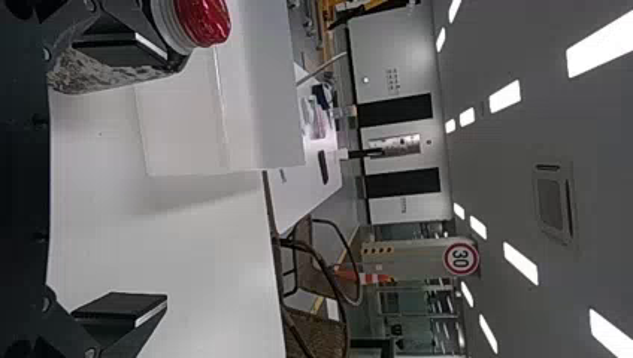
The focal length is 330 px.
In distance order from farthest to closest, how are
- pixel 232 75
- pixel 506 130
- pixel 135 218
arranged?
pixel 506 130 > pixel 232 75 > pixel 135 218

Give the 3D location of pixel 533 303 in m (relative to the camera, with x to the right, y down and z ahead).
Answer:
(2.779, 1.646, 4.193)

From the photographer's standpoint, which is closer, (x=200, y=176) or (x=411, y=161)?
(x=200, y=176)

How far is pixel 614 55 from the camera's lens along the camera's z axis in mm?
2409

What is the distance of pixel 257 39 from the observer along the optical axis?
54.9 cm

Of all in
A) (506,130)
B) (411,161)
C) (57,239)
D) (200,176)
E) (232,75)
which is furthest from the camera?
(411,161)

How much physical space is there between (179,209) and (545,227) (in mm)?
4196

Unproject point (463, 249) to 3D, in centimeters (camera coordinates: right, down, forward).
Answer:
(188.2, 95.3, 426.0)

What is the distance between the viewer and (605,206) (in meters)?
2.674

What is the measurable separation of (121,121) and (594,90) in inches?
137.51

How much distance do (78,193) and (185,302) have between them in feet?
0.526

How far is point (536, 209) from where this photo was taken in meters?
3.717

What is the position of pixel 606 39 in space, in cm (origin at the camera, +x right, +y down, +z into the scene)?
(218.5, -106.0, 246.2)

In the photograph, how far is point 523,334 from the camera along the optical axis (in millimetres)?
4619

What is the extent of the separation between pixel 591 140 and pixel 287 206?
3042 mm

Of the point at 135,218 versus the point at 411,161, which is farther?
the point at 411,161

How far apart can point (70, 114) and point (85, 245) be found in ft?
0.319

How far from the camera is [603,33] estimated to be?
98.04 inches

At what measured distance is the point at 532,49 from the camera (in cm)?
363.8

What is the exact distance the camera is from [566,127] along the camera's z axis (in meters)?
3.117

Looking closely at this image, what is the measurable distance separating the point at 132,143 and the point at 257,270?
0.292 m

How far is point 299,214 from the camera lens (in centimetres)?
112.6
